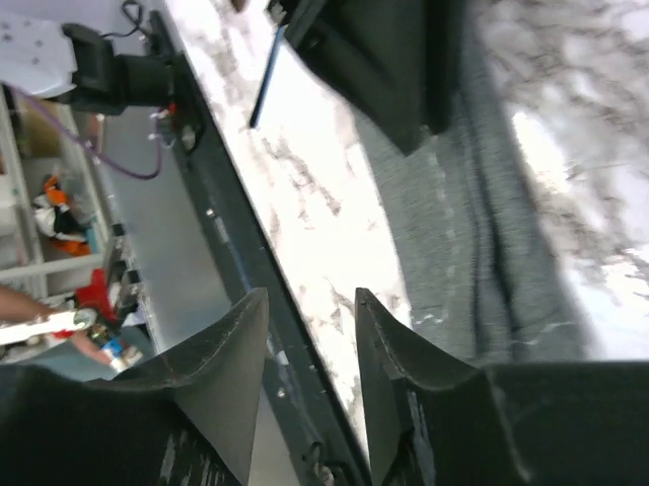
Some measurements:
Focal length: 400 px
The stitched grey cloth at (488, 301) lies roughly 11.3 cm from the fingertips.
